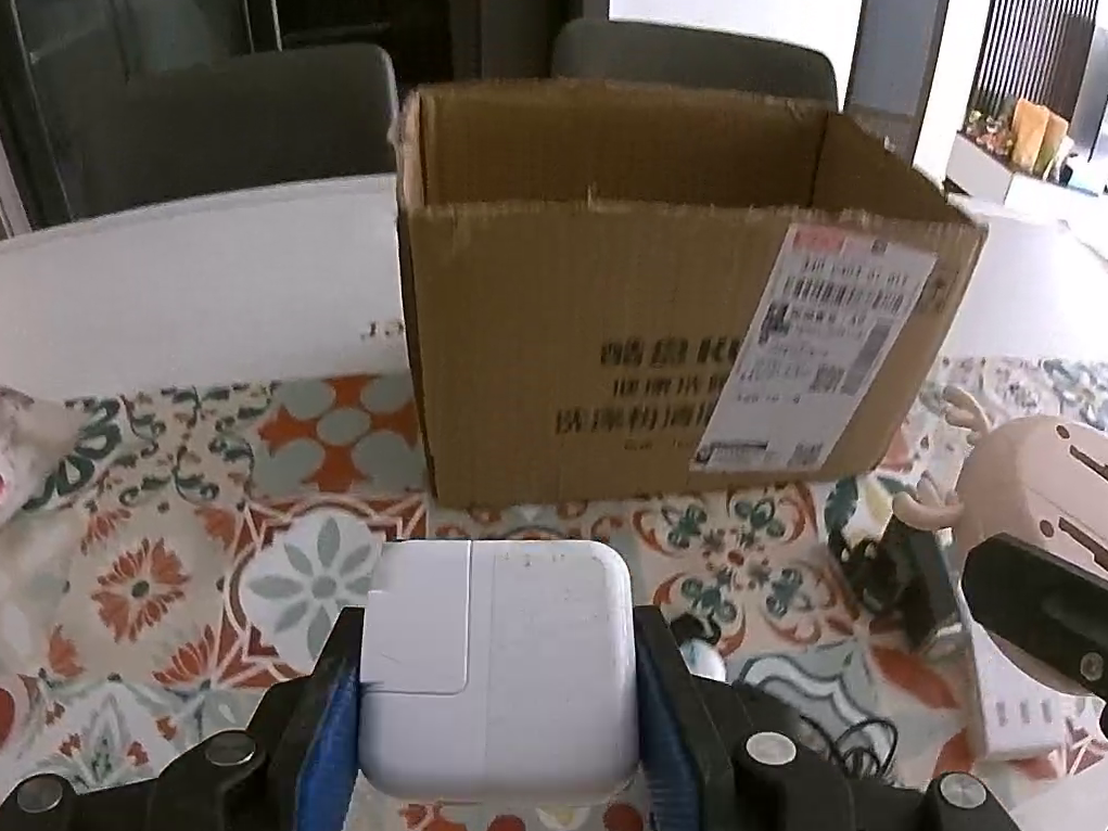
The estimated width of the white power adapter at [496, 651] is 4.2 cm.
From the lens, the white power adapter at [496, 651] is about 9.8 cm away.
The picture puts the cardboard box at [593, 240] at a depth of 20.2 cm.
